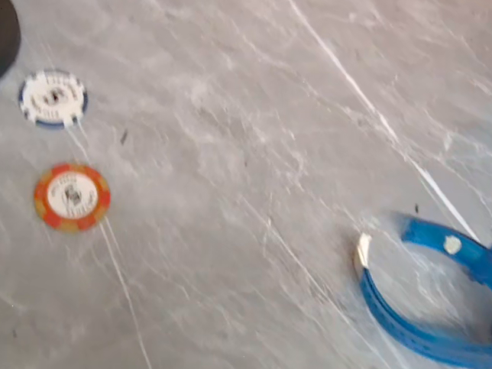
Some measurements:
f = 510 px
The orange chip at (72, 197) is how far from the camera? Roughly 277 mm from the viewpoint.
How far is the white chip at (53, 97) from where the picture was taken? The white chip at (53, 97) sits about 310 mm away.
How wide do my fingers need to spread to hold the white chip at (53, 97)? I'd say 39 mm.
